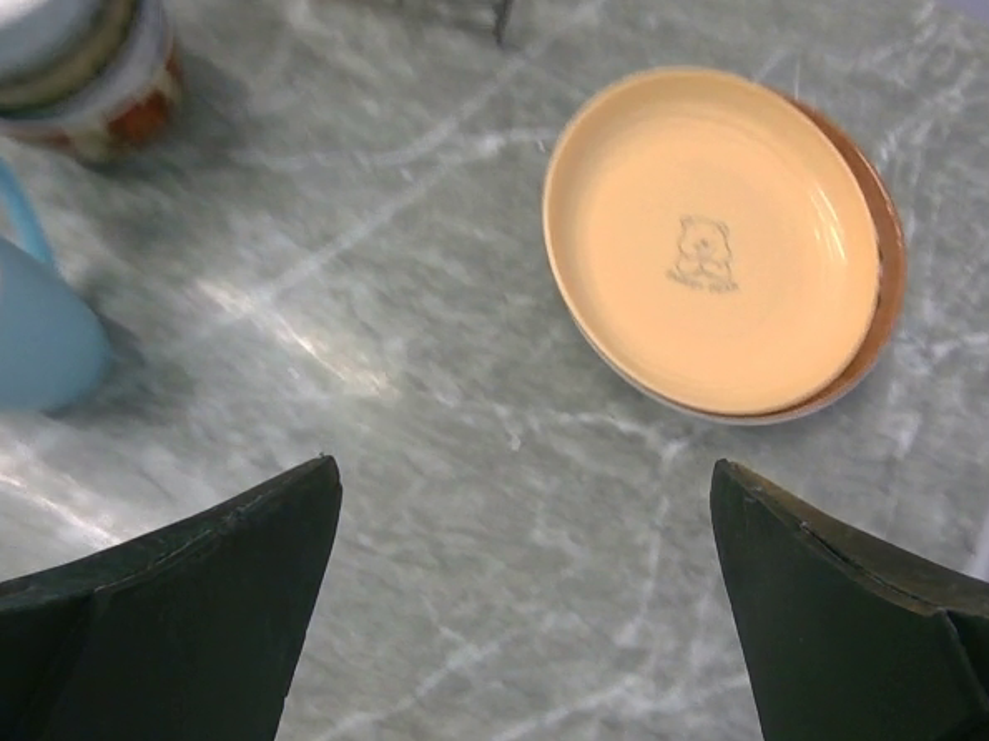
In the left-right direction, how far is the tan plate at (710,231) from the fingers? No need to be exact.
=> right: 10 cm
Figure out whether the light blue mug at (54,339) lies left or right of the hand.
=> left
How far is the light blue mug at (54,339) in front of your fingers, counting only the gripper's forward direction? No need to be exact.
=> 13 cm
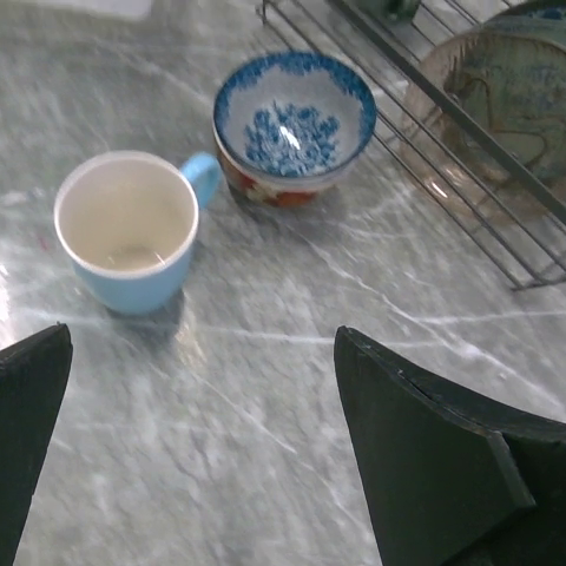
In the left-right direction, how far is the light blue mug at (127,206) from the fingers? No need to be exact.
=> left: 6 cm
Figure out whether the blue-patterned bowl at (295,112) lies left or right of the hand.
=> right
How far is the blue-patterned bowl at (295,112) in front of your fingers, counting only the gripper's forward direction? No need to be exact.
=> 28 cm
